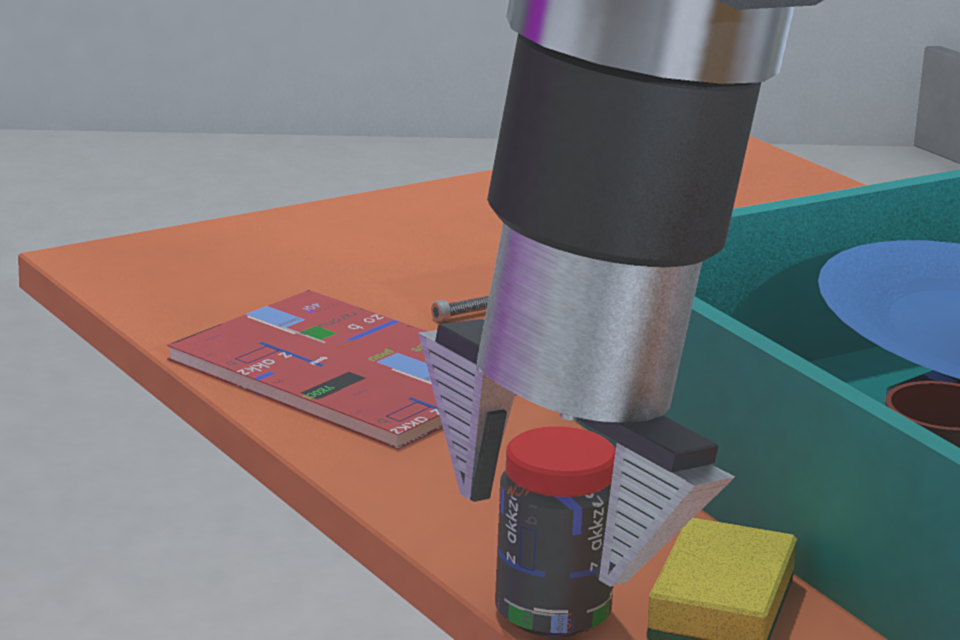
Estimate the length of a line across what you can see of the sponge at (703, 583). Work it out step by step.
Physical size ≈ 7.1 cm
Endpoints: (658, 576), (785, 597)
Size in pixels = √((785 - 658)² + (597 - 576)²) = 129 px
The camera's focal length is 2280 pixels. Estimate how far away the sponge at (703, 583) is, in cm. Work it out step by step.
Distance = focal length · physical size / size in pixels = 2280 · 7.1 / 129 = 125.5 cm
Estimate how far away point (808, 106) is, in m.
4.599
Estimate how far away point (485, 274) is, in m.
1.703
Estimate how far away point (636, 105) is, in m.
0.575
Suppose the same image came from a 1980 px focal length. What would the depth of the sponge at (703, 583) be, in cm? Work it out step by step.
Distance = focal length · physical size / size in pixels = 1980 · 7.1 / 129 = 109.0 cm
